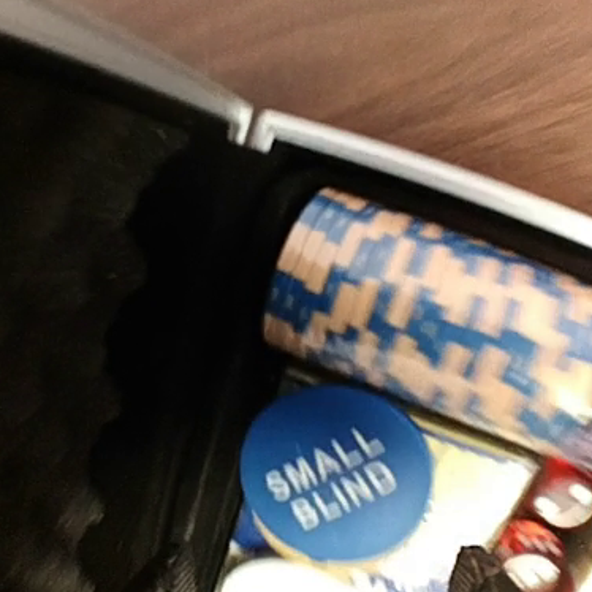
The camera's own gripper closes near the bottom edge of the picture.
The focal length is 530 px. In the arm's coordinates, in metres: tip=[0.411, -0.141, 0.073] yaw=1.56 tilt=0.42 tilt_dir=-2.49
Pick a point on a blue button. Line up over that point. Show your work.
Blue button: pixel (336, 464)
Spot straight below the gripper: (354, 506)
Offset right in the picture ~ -0.005 m
Offset up in the picture ~ 0.011 m
Picture right, in the arm's axes = (cos(yaw), sin(yaw)) = (cos(1.56), sin(1.56)) = (0.011, 1.000)
Picture up, in the arm's axes = (-sin(yaw), cos(yaw)) = (-1.000, 0.011)
Move = offset right * picture right + offset up * picture up = -0.005 * (0.011, 1.000) + 0.011 * (-1.000, 0.011) = (-0.011, -0.005) m
New position = tip + move = (0.411, -0.141) + (-0.011, -0.005) = (0.400, -0.146) m
Distance to move = sqrt((-0.011)**2 + (-0.005)**2) = 0.012 m
Lined up to begin with (within 0.02 m)? 0.012 < 0.02, so yes
